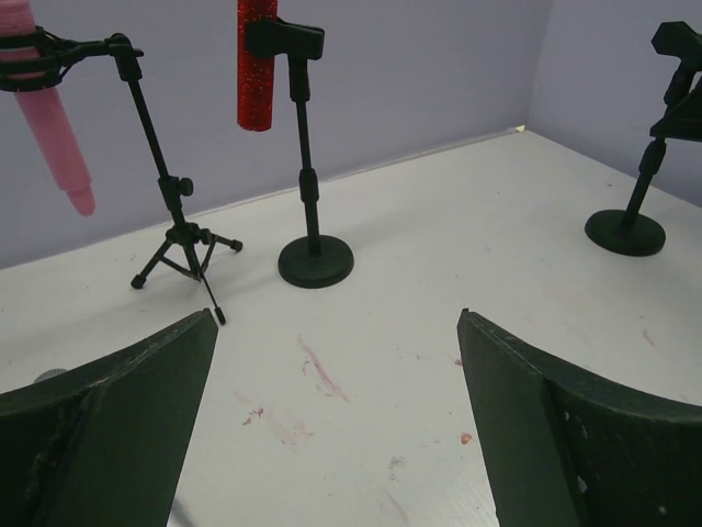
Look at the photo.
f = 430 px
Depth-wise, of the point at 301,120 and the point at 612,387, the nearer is the point at 612,387.
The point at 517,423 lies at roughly 0.10 m from the camera.
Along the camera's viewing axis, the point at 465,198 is 0.77 m out.
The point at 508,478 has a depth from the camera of 0.10 m.
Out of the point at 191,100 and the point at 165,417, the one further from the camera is the point at 191,100.
